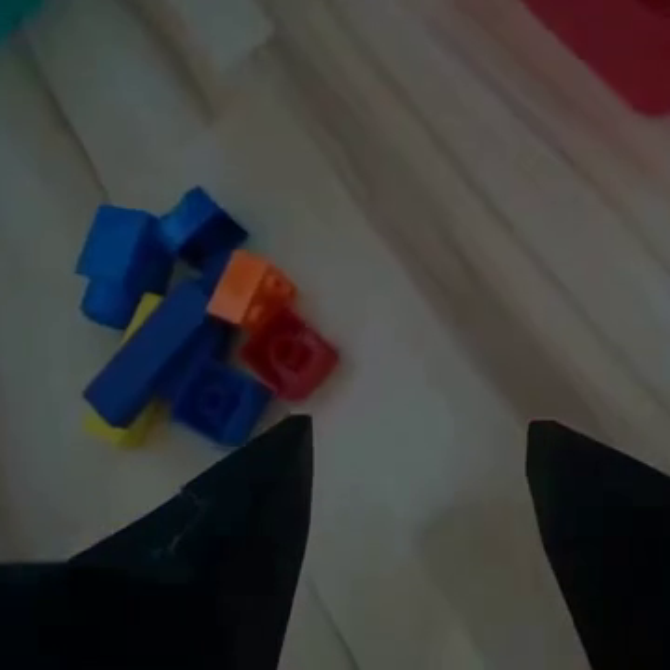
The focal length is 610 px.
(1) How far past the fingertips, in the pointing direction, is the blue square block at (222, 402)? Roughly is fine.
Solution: 14 cm
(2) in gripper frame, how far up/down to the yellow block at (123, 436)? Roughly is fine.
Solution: down 9 cm
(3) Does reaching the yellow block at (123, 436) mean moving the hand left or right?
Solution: left
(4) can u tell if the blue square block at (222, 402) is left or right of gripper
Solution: left
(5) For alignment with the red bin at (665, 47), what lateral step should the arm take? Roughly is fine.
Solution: right 10 cm
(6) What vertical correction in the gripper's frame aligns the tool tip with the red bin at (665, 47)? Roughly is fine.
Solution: up 8 cm
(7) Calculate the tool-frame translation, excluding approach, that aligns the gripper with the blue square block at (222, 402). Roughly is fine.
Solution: left 8 cm / down 7 cm
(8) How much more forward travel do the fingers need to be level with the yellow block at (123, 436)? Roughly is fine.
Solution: 16 cm
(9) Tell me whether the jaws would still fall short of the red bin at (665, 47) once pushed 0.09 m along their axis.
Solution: yep
